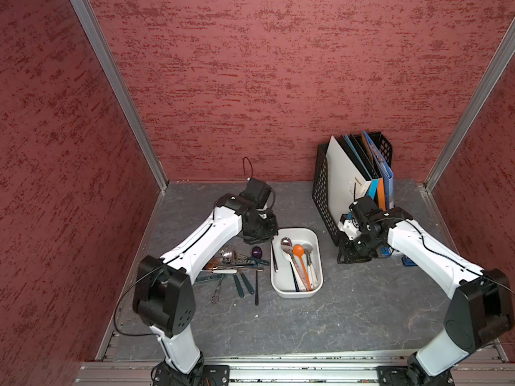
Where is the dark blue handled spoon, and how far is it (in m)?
(286, 242), 1.014 m
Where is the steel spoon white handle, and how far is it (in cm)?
(307, 247), 101.0 cm
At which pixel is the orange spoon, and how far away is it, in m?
(298, 250), 0.996 m
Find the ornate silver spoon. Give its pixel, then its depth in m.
(215, 299), 0.897 m
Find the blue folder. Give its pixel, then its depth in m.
(388, 176), 0.846 m
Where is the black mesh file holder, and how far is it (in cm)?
(384, 141), 101.7 cm
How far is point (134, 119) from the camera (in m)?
0.995
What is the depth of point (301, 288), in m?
0.916
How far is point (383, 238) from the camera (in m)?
0.628
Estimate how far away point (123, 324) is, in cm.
87.1
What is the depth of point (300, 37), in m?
0.804
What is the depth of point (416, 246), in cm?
54.7
